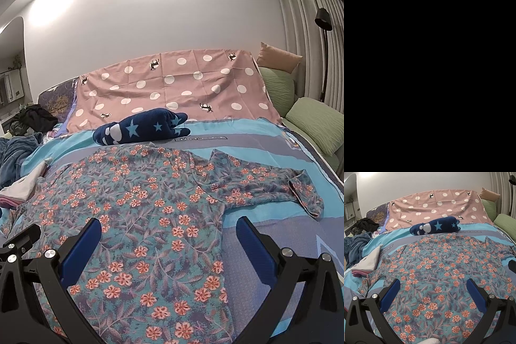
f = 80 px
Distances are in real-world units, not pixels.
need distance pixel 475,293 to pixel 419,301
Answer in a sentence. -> I'd say 15 cm.
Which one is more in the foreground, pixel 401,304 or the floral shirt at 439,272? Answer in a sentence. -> Pretty sure it's pixel 401,304.
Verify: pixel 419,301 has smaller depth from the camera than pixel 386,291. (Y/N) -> N
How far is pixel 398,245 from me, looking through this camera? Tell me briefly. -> Roughly 47 cm.
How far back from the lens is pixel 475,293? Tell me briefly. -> Depth: 8 cm.
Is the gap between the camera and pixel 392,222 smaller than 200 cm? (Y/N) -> Y
